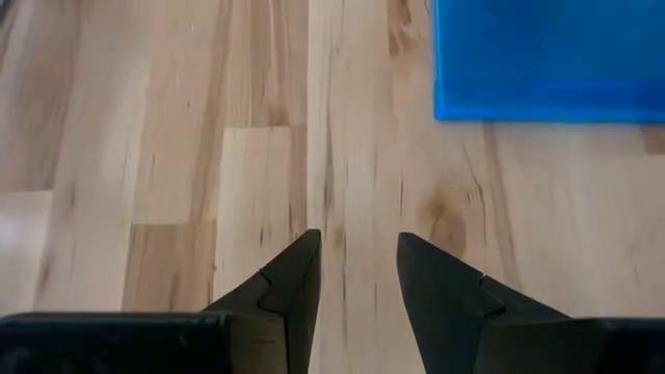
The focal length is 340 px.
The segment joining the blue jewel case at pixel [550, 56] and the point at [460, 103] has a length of 0.054 m.
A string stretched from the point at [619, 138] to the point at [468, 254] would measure 0.096 m.
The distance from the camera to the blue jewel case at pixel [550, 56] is 0.167 m.
